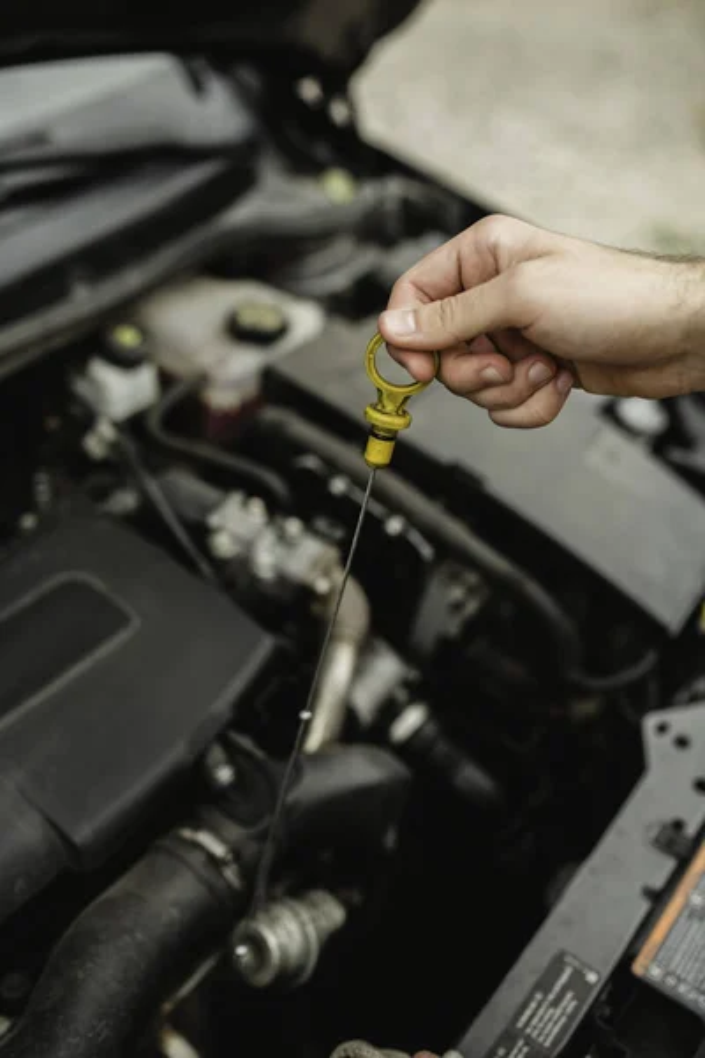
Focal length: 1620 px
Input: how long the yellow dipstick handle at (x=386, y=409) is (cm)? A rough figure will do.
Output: 6cm
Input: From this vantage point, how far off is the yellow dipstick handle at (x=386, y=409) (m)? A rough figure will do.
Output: 0.76m
